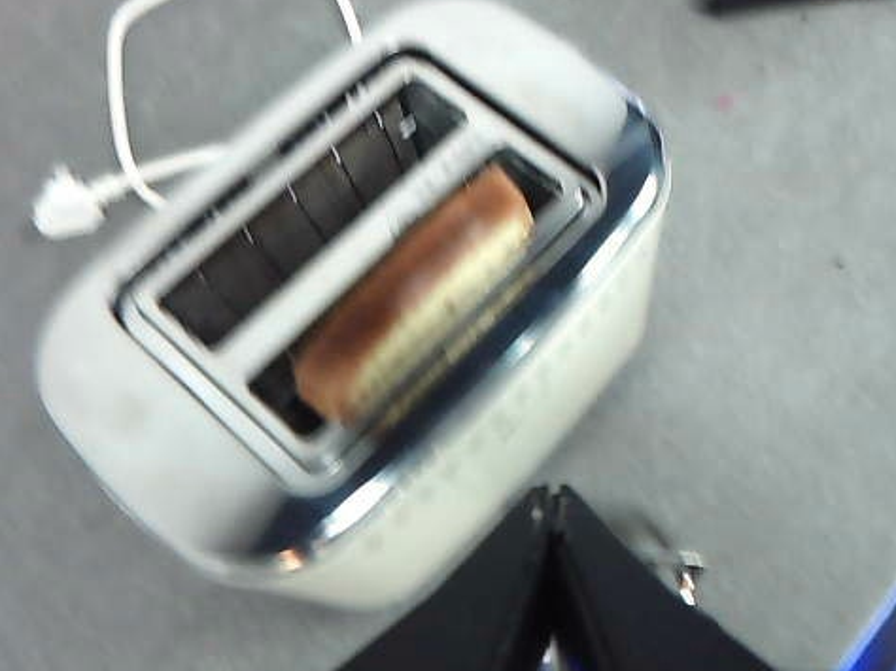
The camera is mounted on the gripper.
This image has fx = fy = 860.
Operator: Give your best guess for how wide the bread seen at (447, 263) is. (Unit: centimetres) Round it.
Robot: 3
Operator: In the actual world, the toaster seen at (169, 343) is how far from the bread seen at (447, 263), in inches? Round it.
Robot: 4
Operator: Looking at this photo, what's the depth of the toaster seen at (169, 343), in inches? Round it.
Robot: 12
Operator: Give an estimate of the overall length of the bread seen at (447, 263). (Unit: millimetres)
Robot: 105
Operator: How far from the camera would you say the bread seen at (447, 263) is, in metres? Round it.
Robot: 0.30
